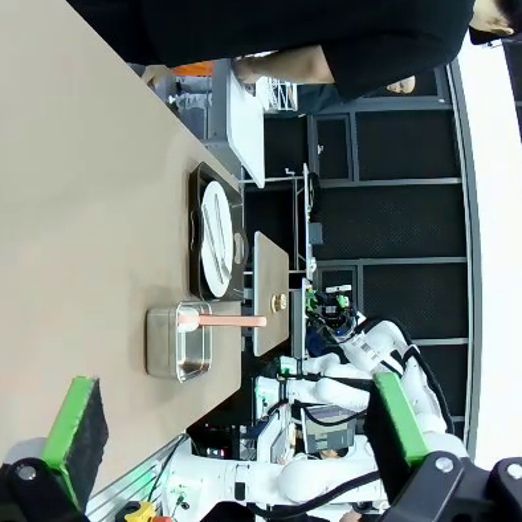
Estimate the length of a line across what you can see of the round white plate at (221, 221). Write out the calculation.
Actual span: about 25.6 cm
Opposite edges: (216, 182), (216, 296)
Span in the image = 296 - 182 = 114 px
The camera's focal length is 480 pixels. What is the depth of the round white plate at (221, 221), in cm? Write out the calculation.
Depth = focal length * actual span / span in the image = 480 * 25.6 / 114 = 107.8 cm
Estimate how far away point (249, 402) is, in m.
1.990
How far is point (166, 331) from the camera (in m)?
0.701
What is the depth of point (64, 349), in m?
0.497
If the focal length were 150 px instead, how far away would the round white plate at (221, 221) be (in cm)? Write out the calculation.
Depth = focal length * actual span / span in the image = 150 * 25.6 / 114 = 33.7 cm
